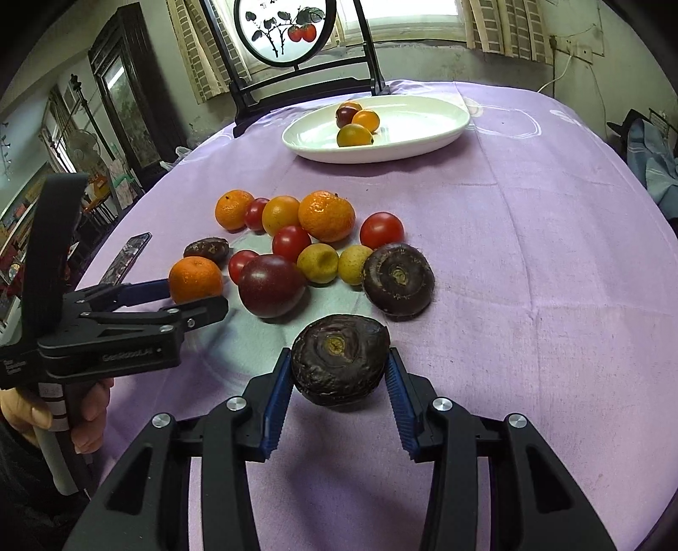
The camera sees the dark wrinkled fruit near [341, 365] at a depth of 0.106 m.
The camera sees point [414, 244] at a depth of 0.180 m.
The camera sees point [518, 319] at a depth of 0.126 m.
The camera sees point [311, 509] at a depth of 0.093 m.
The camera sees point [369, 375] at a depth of 0.104 m.
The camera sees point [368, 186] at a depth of 0.238 m.
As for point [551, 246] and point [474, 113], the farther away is point [474, 113].
